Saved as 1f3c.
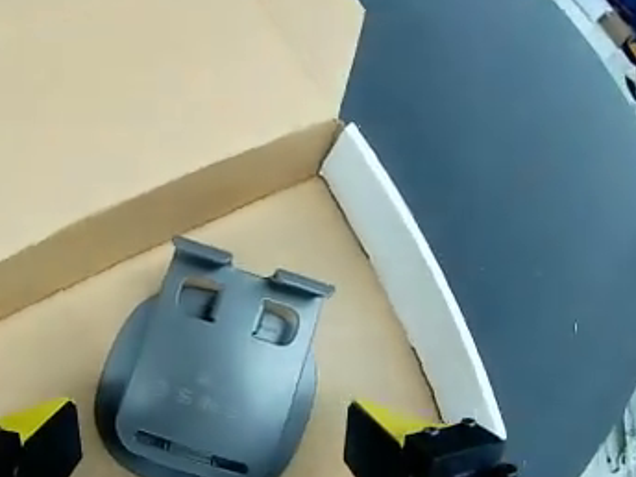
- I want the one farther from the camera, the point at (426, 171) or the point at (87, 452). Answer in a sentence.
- Of the point at (426, 171) and the point at (87, 452), the one sitting further away is the point at (426, 171).
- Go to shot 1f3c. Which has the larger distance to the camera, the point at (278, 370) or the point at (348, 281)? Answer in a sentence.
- Between the point at (278, 370) and the point at (348, 281), the one lying at greater depth is the point at (348, 281).
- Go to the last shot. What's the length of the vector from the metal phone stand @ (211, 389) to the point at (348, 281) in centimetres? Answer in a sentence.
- distance from the metal phone stand @ (211, 389) to the point at (348, 281) is roughly 7.5 centimeters
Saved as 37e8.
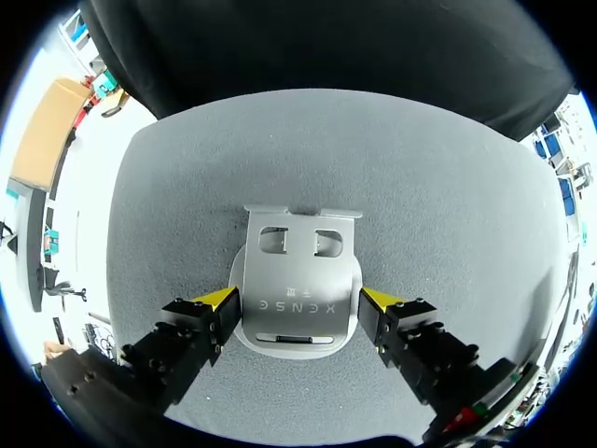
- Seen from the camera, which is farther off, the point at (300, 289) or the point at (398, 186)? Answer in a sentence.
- Of the point at (300, 289) and the point at (398, 186), the more distant from the viewpoint is the point at (398, 186).
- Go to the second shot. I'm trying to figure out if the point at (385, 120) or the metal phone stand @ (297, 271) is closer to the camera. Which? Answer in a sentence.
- Depth-wise, of the point at (385, 120) and the metal phone stand @ (297, 271), the nearer is the metal phone stand @ (297, 271).
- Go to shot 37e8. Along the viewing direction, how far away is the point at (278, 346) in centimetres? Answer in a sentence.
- Looking through the camera, the point at (278, 346) is about 9.1 centimeters away.
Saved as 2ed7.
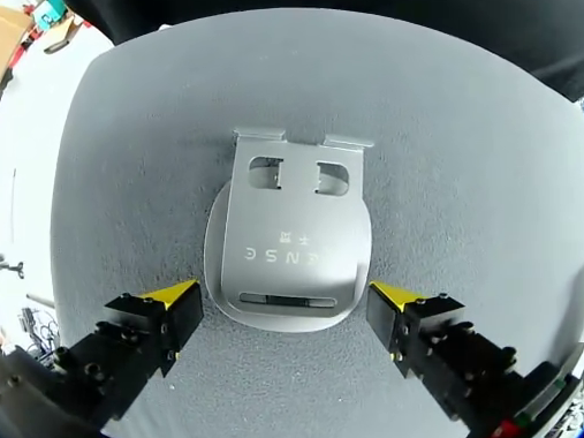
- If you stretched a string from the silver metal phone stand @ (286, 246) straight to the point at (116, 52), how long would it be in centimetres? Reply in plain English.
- Straight-line distance, the silver metal phone stand @ (286, 246) to the point at (116, 52): 19.4 centimeters.
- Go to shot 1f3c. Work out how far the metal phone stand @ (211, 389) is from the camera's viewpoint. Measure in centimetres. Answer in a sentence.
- The z-distance from the camera to the metal phone stand @ (211, 389) is 12.0 centimeters.
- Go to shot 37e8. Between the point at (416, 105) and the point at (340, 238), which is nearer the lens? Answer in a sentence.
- Measured from the camera, the closer of the point at (340, 238) and the point at (416, 105) is the point at (340, 238).
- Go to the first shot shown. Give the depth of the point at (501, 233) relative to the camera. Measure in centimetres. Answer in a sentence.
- The point at (501, 233) appears at a camera distance of 20.4 centimeters.
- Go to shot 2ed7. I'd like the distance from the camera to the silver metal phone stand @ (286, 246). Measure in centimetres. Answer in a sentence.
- Measured from the camera, the silver metal phone stand @ (286, 246) is 10.1 centimeters away.
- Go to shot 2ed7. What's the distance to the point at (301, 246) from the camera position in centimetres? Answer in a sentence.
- The range from the camera to the point at (301, 246) is 10.1 centimeters.
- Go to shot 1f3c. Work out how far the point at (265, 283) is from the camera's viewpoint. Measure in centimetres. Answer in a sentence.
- The range from the camera to the point at (265, 283) is 13.6 centimeters.
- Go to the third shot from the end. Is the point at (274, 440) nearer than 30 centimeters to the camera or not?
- yes
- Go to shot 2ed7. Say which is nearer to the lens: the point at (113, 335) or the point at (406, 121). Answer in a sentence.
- From the camera's viewpoint, the closer of the point at (113, 335) and the point at (406, 121) is the point at (113, 335).
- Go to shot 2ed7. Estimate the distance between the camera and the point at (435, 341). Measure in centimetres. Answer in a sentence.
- The distance between the lens and the point at (435, 341) is 5.8 centimeters.
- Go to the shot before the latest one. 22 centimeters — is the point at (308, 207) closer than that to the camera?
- yes
